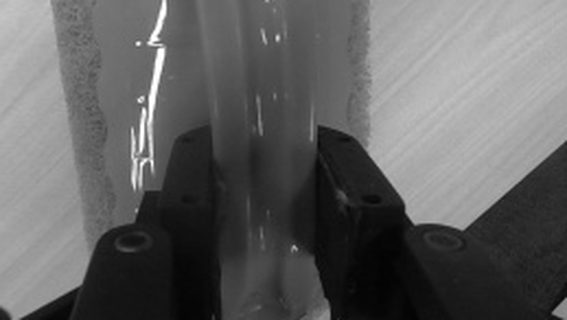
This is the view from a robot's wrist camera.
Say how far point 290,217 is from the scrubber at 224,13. 0.042 meters
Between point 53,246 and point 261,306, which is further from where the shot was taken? point 53,246
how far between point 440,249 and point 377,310 0.017 meters
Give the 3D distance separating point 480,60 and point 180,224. 0.188 meters
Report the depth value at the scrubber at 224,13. 0.086 meters
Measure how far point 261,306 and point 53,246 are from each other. 0.132 meters
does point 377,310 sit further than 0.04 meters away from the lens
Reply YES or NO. YES
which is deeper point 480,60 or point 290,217 point 480,60
